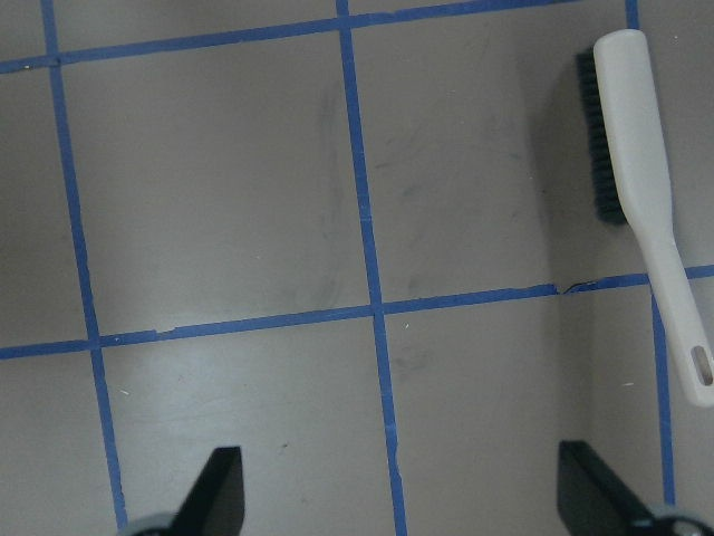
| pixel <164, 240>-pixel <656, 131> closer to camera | pixel <656, 131> |
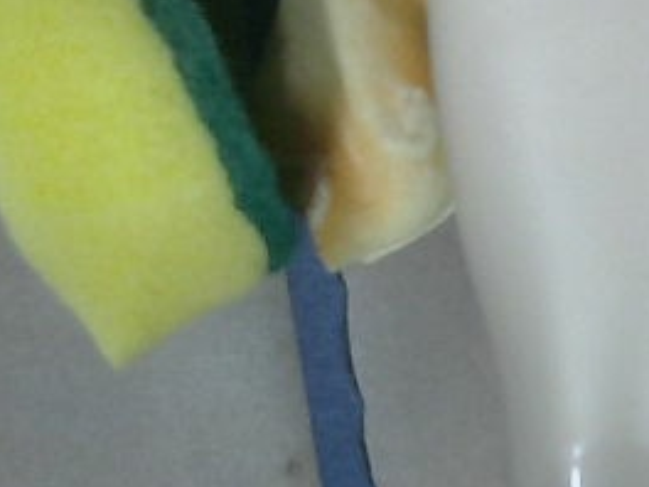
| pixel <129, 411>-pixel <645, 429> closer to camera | pixel <645, 429> |
